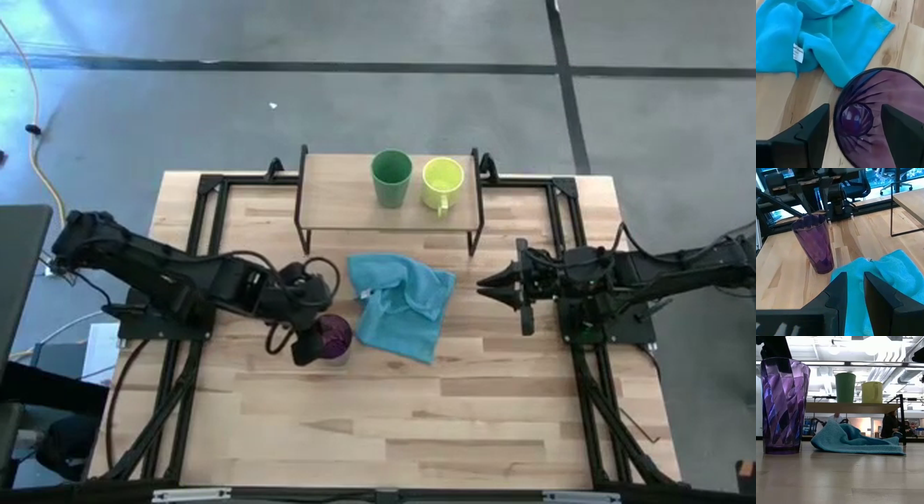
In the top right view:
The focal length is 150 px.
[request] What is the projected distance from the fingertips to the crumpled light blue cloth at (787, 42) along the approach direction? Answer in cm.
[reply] 16 cm.
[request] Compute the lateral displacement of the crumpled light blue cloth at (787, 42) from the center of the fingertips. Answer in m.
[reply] 0.10 m to the left.
